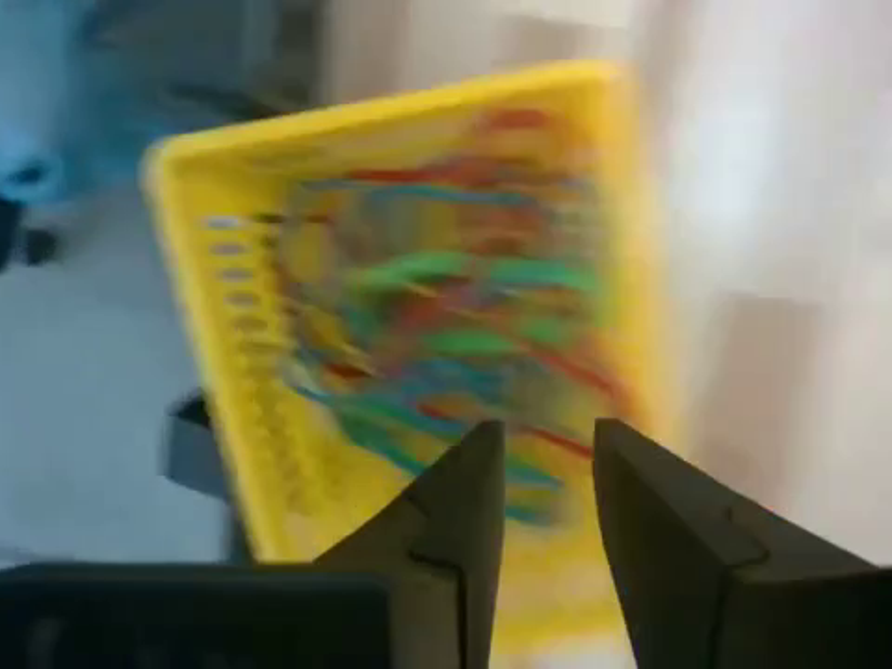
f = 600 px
the yellow bin at (249, 372) horizontal side vs hand - left
range to the yellow bin at (249, 372) - 163 mm
